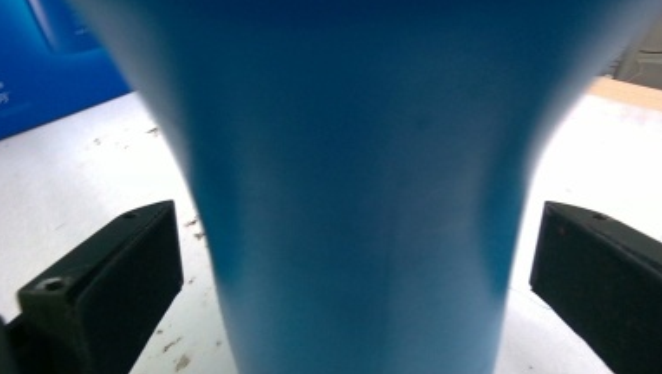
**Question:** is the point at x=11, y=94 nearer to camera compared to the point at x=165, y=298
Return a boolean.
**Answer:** false

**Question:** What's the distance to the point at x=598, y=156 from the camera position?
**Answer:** 22.6cm

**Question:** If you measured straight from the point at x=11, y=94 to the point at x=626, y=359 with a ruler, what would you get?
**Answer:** 37.7cm

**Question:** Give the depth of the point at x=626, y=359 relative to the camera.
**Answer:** 7.1cm

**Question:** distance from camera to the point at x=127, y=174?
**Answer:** 24.3cm

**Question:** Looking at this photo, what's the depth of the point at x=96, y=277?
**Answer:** 6.3cm

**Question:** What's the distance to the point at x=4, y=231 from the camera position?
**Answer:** 20.8cm

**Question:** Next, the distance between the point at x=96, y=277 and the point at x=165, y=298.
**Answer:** 2.6cm

